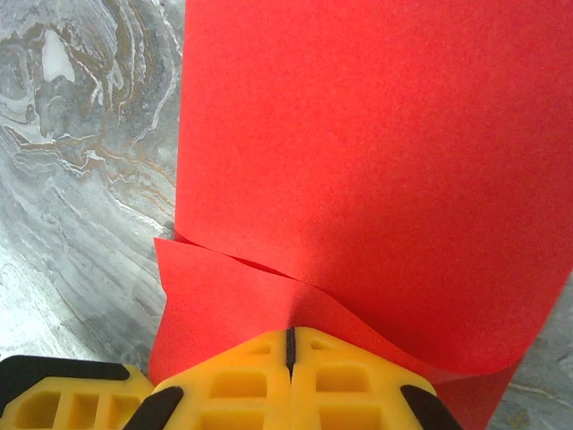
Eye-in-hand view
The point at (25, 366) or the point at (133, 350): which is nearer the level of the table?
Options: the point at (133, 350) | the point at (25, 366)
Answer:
the point at (133, 350)
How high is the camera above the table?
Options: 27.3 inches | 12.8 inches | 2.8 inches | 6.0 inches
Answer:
2.8 inches
